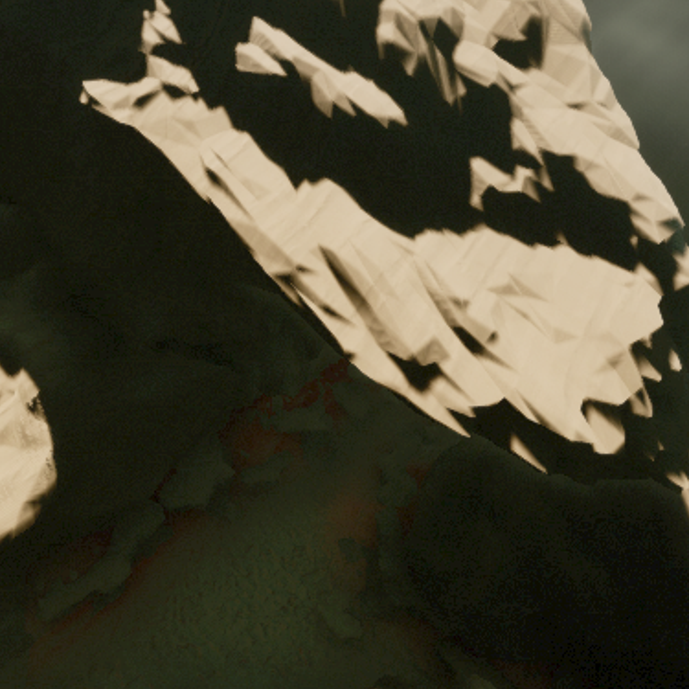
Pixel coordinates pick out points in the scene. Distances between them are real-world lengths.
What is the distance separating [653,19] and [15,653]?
6603cm

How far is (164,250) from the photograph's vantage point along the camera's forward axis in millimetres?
19774

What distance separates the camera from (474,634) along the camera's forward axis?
27023 millimetres

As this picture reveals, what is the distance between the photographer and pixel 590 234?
1863 cm

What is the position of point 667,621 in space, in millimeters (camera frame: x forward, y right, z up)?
(26110, 12427, -10532)

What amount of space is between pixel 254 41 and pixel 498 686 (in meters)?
26.0

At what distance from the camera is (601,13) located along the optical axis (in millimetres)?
53756

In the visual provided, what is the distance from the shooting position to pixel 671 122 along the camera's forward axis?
2091 inches

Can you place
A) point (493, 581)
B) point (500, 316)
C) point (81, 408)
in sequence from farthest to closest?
point (493, 581) → point (81, 408) → point (500, 316)

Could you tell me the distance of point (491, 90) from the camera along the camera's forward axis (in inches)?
710

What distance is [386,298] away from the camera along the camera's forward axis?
15.4 meters

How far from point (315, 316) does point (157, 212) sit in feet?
24.0

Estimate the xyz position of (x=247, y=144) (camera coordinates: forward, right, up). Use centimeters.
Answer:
(1699, -300, 612)

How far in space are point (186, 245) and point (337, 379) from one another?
22.2 metres

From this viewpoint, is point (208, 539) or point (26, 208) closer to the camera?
point (26, 208)

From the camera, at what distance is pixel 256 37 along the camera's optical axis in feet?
55.2

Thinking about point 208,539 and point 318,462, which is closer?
point 208,539

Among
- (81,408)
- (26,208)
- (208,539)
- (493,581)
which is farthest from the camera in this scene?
(493,581)

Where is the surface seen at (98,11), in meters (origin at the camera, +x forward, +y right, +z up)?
(18.30, -8.57, 11.53)

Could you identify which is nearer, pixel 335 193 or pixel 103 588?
pixel 335 193

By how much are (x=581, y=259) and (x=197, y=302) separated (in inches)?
487

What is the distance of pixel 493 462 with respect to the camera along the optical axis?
1153 inches

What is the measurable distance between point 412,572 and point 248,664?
906 centimetres
